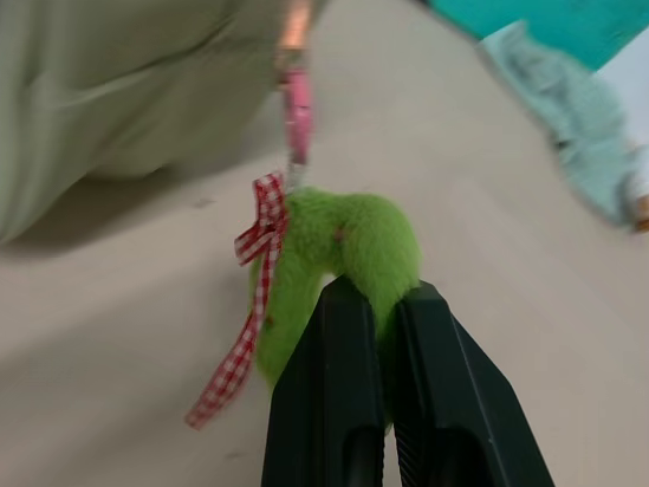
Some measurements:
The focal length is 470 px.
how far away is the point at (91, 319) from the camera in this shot About 15cm.
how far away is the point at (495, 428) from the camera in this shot About 6cm.
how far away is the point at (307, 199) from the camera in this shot About 11cm.
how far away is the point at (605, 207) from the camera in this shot About 43cm.
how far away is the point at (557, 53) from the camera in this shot About 50cm.
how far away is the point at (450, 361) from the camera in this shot About 7cm.
